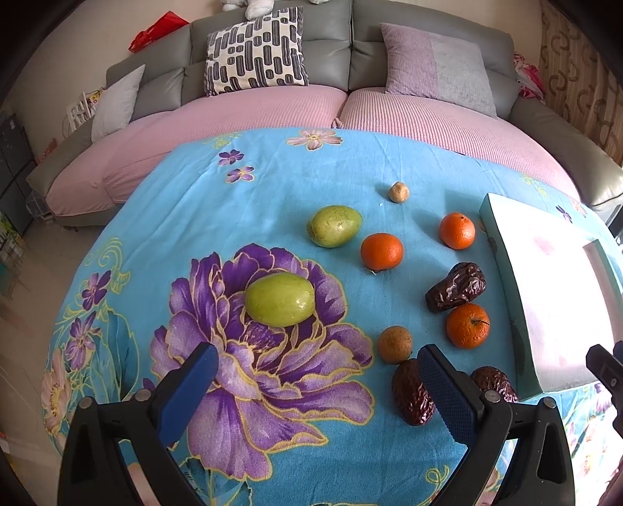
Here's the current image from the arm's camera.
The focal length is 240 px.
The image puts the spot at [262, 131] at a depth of 368mm.
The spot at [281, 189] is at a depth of 269mm.
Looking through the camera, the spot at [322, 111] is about 496mm away.
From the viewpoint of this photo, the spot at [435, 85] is 500mm away.
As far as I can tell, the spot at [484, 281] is 161mm from the camera.
